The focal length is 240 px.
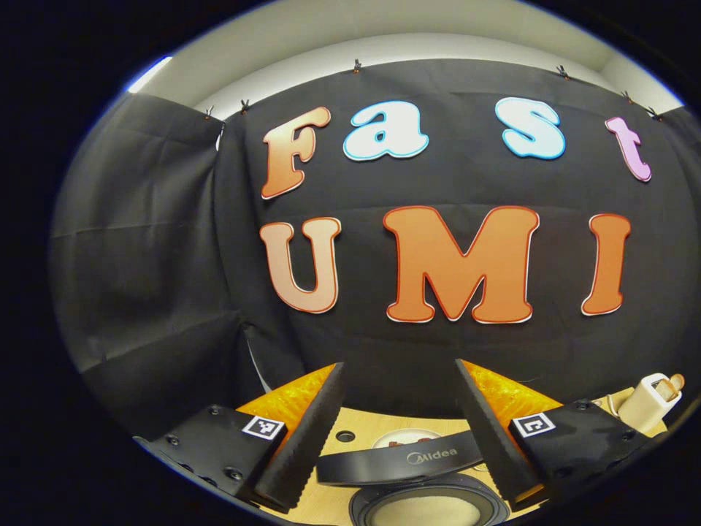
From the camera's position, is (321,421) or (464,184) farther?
(464,184)

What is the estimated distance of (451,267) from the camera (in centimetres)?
49.2

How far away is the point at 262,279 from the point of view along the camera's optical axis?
0.831m

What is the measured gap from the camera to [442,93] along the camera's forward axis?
0.454 m

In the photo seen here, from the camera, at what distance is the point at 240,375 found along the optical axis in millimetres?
801

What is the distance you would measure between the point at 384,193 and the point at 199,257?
0.697 m

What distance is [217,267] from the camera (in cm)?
81.0

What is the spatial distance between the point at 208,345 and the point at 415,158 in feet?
3.094

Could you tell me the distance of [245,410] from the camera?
0.083 metres

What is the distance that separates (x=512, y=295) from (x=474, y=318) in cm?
11.2

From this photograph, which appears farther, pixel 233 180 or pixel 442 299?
pixel 233 180

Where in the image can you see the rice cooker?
[431,492]

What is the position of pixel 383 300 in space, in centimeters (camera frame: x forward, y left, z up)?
(58.0, -8.2, -10.8)

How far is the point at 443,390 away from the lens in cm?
53.8

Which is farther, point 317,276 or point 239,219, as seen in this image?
point 239,219

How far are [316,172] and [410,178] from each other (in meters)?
0.273

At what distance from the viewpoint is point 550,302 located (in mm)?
403

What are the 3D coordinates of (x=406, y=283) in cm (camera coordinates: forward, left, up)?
(54.3, -13.2, -5.5)
